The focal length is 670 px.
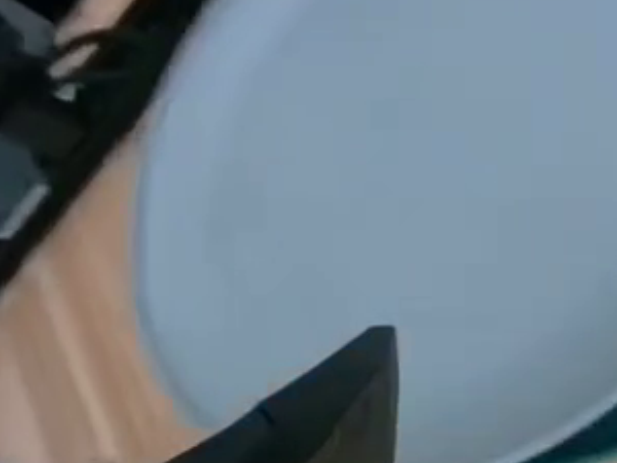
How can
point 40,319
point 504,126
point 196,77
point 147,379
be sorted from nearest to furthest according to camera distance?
point 504,126, point 196,77, point 147,379, point 40,319

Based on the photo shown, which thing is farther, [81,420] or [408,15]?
[81,420]

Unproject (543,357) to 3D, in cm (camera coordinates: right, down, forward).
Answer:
(7.5, 4.0, 20.2)

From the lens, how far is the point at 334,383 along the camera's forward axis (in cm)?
8.4

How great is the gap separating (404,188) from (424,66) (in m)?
0.06

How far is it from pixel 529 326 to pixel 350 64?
15.2cm

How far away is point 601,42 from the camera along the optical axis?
233 millimetres

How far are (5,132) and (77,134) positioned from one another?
41 mm

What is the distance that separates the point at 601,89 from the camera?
0.749 feet

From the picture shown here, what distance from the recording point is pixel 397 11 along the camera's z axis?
0.30 metres

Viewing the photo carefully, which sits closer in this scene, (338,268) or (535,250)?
(535,250)

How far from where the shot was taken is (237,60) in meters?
0.33

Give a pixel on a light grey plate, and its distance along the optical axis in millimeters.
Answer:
(474,157), 257 millimeters

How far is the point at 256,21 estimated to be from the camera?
332mm

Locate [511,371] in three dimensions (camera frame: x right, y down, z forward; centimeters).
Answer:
(6.5, 4.5, 20.7)

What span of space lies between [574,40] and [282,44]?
0.465ft

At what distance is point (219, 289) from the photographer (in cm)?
28.7

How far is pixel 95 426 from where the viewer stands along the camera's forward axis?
1.348 ft
